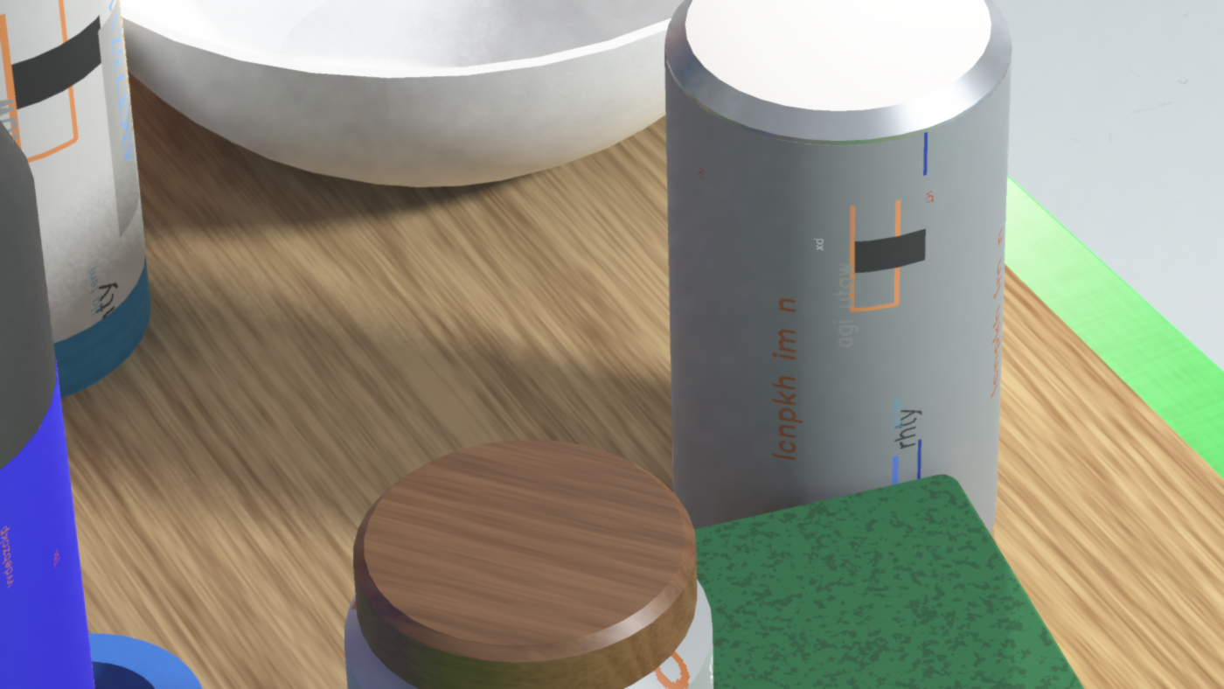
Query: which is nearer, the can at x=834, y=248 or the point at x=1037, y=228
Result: the can at x=834, y=248
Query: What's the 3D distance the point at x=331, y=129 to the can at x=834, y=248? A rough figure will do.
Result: around 161 mm
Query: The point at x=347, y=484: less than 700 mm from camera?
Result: no
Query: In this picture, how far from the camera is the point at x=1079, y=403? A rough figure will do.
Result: around 1012 mm
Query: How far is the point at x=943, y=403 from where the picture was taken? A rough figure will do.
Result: around 931 mm
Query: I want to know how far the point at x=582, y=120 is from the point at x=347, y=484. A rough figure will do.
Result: around 97 mm
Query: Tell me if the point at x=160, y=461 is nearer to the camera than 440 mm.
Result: no
